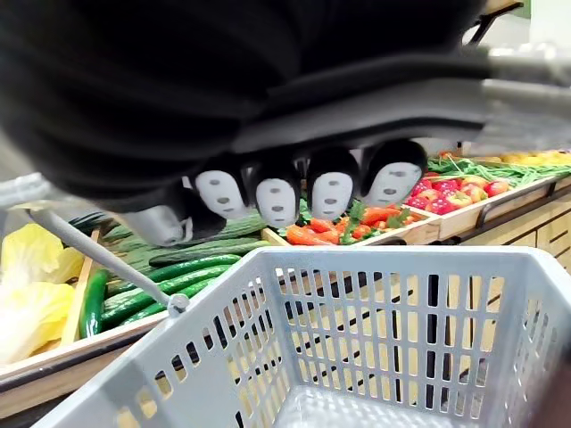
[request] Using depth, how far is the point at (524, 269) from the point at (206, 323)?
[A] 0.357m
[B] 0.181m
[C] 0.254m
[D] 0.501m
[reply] C
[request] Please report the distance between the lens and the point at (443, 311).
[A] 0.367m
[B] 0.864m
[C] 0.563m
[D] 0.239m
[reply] D
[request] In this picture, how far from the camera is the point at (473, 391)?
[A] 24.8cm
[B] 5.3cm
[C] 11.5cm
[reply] A
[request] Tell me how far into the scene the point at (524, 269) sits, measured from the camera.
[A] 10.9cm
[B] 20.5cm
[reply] B
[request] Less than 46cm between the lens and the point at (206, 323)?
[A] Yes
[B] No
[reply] A
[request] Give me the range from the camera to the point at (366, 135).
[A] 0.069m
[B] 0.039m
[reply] A
